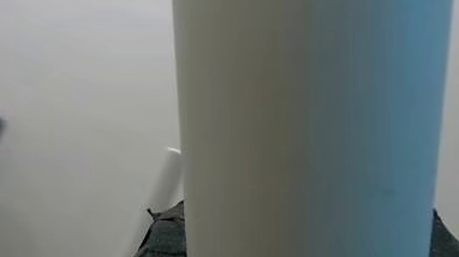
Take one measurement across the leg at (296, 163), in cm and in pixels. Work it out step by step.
Physical size ≈ 3.1 cm
Opposite edges: (184, 163), (436, 163)
Size in the image = 436 − 184 = 252 px
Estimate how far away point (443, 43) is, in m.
0.059
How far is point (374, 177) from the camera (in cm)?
5.4
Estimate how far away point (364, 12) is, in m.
0.056
